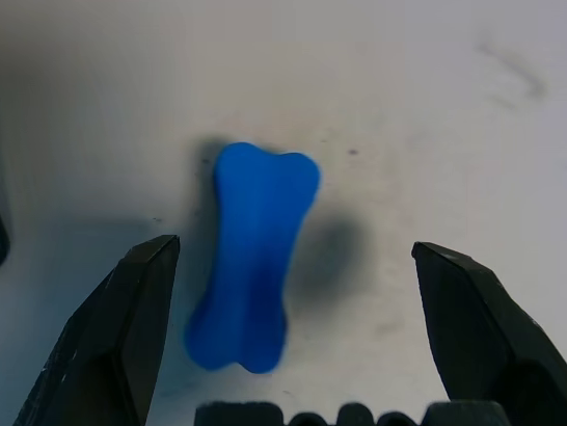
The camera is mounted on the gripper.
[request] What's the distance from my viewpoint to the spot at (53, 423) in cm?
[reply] 6.0 cm
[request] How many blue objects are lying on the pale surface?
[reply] There is one blue object on the surface.
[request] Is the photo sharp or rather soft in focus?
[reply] The photo is rather soft and a bit blurry.
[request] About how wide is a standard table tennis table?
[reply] About 1.5 metres
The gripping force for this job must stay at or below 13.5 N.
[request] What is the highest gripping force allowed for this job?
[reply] The highest gripping force allowed is 13.5 N.
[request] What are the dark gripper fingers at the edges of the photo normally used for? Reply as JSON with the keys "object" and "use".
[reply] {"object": "gripper fingers", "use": "grasping and holding objects"}
